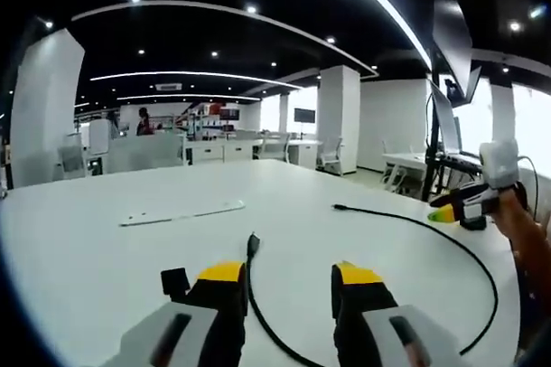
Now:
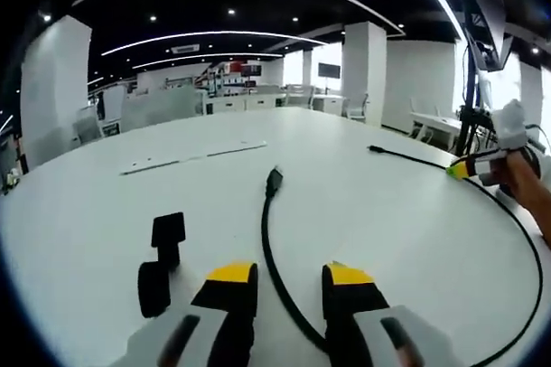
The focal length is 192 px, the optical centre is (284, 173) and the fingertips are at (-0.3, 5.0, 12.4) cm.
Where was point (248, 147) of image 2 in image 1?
[230, 209]
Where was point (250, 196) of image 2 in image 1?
[233, 256]
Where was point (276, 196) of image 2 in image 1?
[256, 256]
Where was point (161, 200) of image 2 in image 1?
[159, 257]
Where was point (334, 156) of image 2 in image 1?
[307, 217]
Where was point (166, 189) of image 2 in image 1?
[165, 246]
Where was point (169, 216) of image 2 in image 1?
[174, 270]
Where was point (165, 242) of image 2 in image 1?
[175, 291]
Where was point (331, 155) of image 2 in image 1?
[305, 215]
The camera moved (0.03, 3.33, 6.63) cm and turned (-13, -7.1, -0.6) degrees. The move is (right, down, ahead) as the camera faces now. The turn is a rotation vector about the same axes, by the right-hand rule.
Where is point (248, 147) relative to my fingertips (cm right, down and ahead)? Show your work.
Same point in image 1: (230, 209)
Lens distortion: too large to triangulate
Depth ~ 36.4 cm
Right of the camera ~ -7.0 cm
Down from the camera ~ -4.9 cm
From the fingertips = (right, down, depth) - fingertips = (-7.0, -4.9, 36.4) - (-0.3, 5.0, 12.4) = (-6.7, -9.9, 24.0) cm
Would the fingertips close on that exact spot? no
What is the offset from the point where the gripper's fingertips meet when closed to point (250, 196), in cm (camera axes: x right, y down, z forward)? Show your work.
Same point in image 1: (233, 256)
Lens distortion: too large to triangulate
Depth ~ 21.2 cm
Right of the camera = (x - centre x) * depth / focal length = (250 - 284) * 21.2 / 192 = -3.8 cm
Down from the camera = (y - centre y) * depth / focal length = (196 - 173) * 21.2 / 192 = 2.5 cm
From the fingertips = (right, down, depth) - fingertips = (-3.8, 2.5, 21.2) - (-0.3, 5.0, 12.4) = (-3.5, -2.5, 8.8) cm
Would the fingertips close on that exact spot? no
